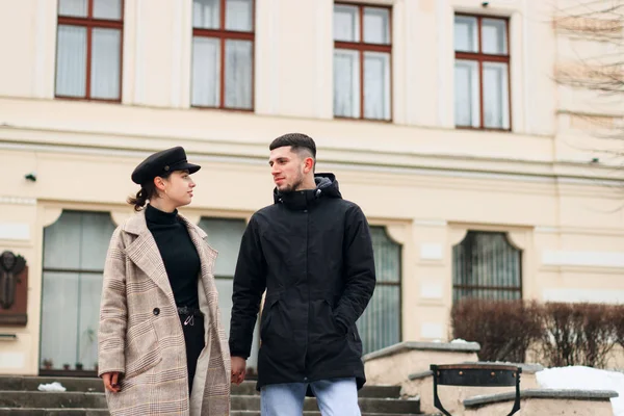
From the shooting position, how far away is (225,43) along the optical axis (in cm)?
1888

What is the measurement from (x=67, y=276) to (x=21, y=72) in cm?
296

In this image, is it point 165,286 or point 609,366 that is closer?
point 165,286

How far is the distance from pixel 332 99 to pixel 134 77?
2997mm

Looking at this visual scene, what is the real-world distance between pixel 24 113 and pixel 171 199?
39.2 ft

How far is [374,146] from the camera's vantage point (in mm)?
19141

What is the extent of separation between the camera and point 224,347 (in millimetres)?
6238

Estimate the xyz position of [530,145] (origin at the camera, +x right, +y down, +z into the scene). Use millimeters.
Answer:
(3426, -985, 19875)

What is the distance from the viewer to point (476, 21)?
20156mm

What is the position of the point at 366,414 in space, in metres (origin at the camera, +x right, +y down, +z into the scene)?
(0.52, 1.96, 12.04)

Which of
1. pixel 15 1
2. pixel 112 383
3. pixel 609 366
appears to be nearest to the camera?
pixel 112 383

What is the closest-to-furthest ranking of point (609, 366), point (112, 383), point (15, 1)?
point (112, 383)
point (609, 366)
point (15, 1)

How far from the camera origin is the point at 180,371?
6082 millimetres

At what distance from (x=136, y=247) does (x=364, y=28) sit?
1378 centimetres

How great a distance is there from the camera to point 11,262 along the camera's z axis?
17.4 m

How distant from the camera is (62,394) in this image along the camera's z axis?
12.0 meters

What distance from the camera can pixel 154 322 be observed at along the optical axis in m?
6.14

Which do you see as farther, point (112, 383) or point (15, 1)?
point (15, 1)

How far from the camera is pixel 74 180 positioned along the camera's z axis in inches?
703

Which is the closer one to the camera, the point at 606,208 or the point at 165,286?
the point at 165,286

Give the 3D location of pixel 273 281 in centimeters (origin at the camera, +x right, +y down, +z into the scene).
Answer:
(-20, 37, 646)

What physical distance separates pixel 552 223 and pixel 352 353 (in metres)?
13.9

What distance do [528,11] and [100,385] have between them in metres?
9.94
